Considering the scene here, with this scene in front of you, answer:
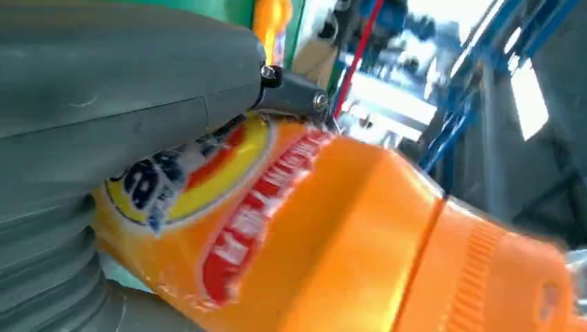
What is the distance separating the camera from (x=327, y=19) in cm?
91.8

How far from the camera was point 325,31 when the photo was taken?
97.0 cm
